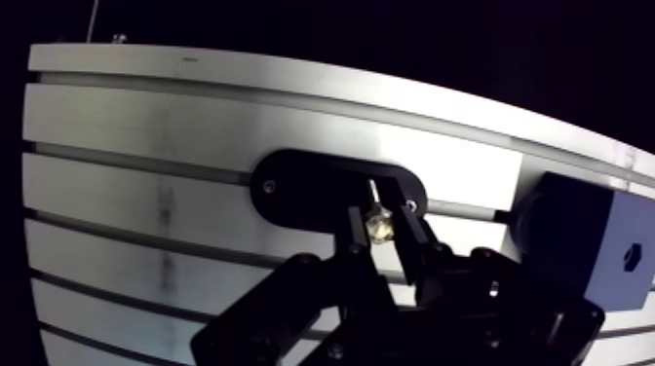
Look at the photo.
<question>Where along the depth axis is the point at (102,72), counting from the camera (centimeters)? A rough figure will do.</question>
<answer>20</answer>
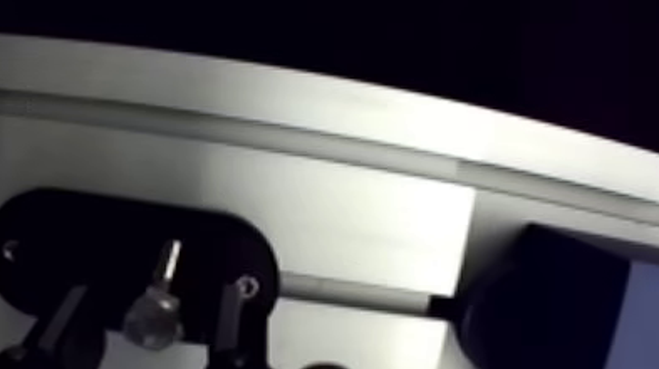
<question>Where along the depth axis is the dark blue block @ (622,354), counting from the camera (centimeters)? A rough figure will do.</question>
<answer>17</answer>
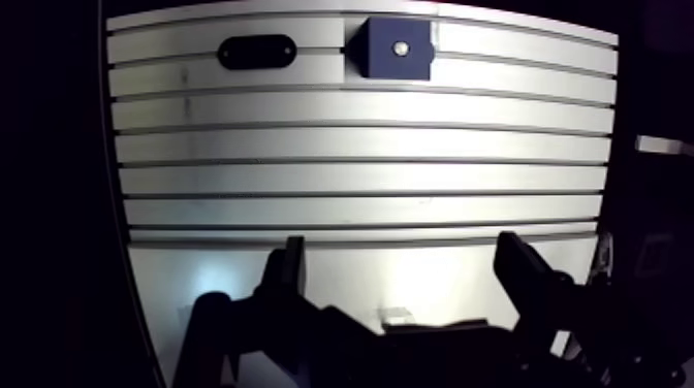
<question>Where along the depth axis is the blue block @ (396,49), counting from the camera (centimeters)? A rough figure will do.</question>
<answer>44</answer>
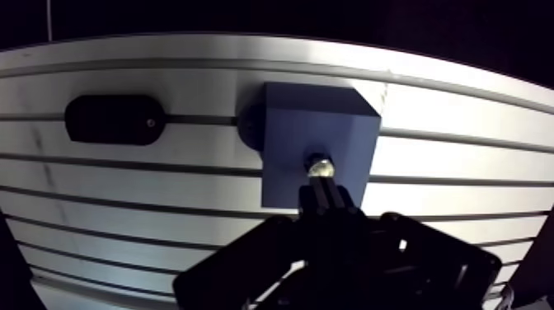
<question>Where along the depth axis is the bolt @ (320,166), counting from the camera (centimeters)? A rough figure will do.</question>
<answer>20</answer>
